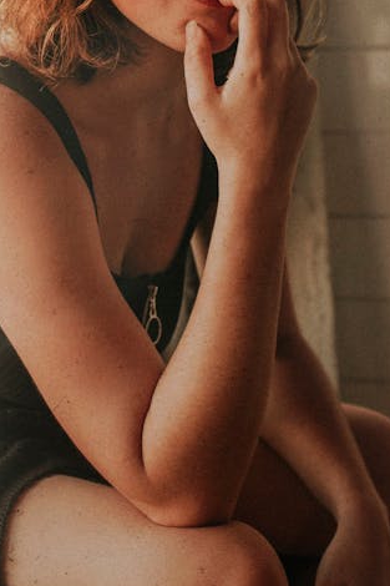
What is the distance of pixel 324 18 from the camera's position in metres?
2.42

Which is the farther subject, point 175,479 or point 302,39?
point 302,39

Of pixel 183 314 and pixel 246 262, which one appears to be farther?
pixel 183 314

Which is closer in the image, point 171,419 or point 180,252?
point 171,419

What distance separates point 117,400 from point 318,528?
375 millimetres

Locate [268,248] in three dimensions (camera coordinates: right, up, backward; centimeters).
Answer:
(5, 3, -104)

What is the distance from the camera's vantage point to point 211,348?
100cm

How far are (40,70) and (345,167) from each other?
138cm

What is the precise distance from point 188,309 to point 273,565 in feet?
2.58

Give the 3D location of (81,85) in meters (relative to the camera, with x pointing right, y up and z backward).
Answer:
(-0.09, 0.17, -1.19)

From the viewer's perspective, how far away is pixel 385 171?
242 cm

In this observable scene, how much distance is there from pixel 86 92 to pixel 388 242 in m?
1.32

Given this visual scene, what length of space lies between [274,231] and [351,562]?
1.18 ft

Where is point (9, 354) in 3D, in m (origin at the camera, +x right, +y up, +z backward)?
(-0.15, -0.05, -1.16)

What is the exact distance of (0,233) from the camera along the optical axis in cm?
103

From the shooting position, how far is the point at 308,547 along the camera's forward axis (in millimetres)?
1317

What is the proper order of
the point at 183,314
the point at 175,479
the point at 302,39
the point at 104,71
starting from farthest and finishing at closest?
the point at 302,39 → the point at 183,314 → the point at 104,71 → the point at 175,479

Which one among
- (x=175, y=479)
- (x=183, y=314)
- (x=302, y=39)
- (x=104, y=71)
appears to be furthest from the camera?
(x=302, y=39)

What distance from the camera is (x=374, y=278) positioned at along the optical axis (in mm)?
2459

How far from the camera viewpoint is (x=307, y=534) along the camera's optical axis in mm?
1311

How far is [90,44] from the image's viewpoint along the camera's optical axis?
1.20 m

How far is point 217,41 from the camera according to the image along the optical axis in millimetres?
1151

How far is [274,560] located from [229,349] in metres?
0.15
